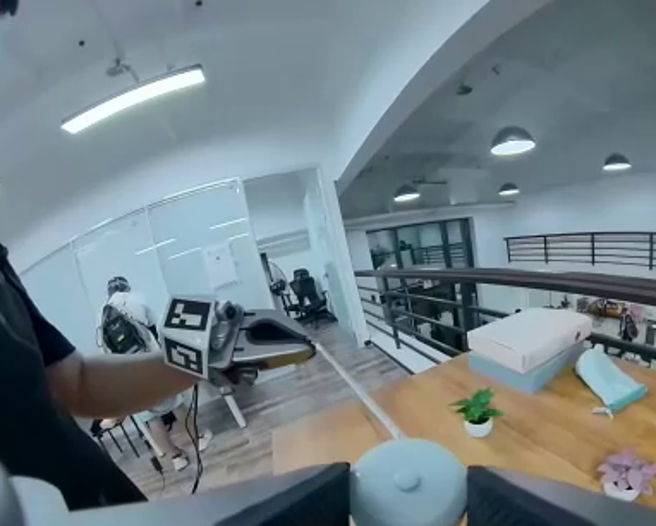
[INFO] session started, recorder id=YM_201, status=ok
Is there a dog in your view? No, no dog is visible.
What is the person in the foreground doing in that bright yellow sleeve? The sleeve is black, not yellow; they're holding a gripper device.
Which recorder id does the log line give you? The recorder id is YM_201.
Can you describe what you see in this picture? A bright upper-floor office with a wooden table holding boxes and small potted plants, a person's arm holding a gripper device with black-and-white markers, and someone wearing a backpack near a glass wall.
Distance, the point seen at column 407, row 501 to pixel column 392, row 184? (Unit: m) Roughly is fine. About 5.9m apart.
